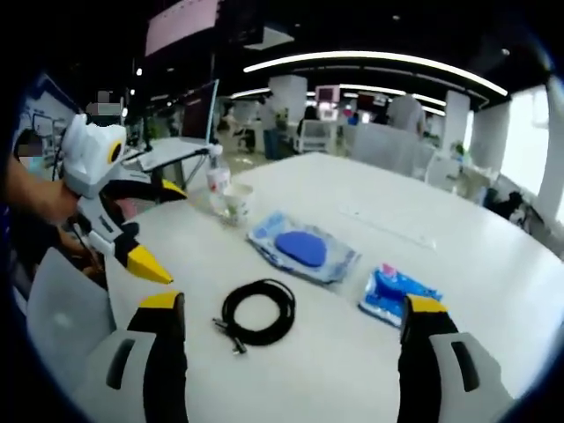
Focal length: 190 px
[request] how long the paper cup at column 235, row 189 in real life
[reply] My estimate is 10.2 cm.
